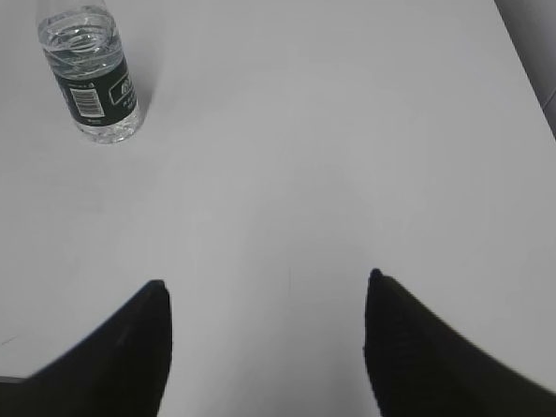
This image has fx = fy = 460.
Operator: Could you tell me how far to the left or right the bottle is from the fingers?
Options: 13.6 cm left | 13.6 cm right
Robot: 13.6 cm left
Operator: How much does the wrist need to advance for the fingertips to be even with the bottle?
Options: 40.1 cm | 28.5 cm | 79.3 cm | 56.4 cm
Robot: 28.5 cm
